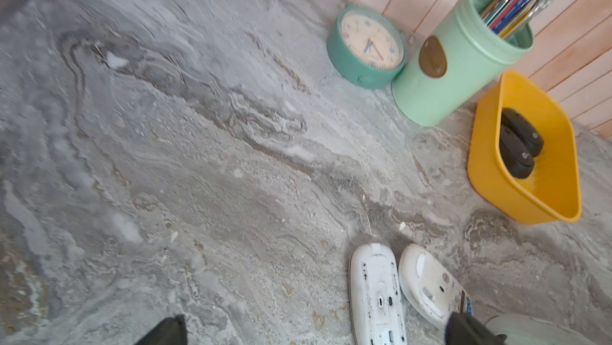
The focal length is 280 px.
<question>Pulled directly away from the camera, would the green clock lead the way ahead of the white mouse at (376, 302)?
[1] yes
[2] no</question>
<answer>1</answer>
<question>If an ultrasonic sensor beside the lens pinged both, which echo would return first: the green clock or the white mouse?
[1] the white mouse
[2] the green clock</question>
<answer>1</answer>
